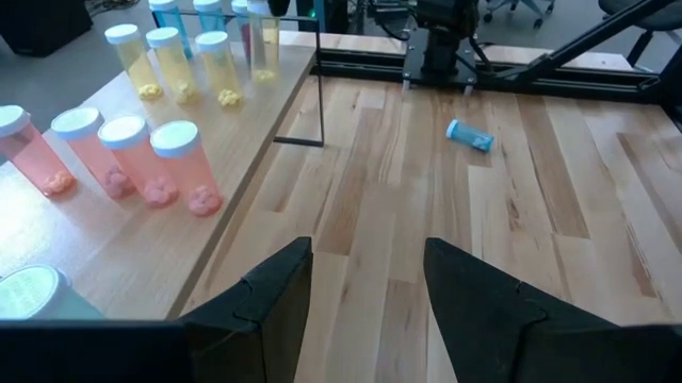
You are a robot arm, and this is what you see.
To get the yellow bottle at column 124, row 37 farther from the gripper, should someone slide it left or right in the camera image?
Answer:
Left
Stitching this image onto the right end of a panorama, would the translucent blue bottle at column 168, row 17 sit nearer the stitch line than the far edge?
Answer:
Yes
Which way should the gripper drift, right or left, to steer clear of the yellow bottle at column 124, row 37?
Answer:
Right
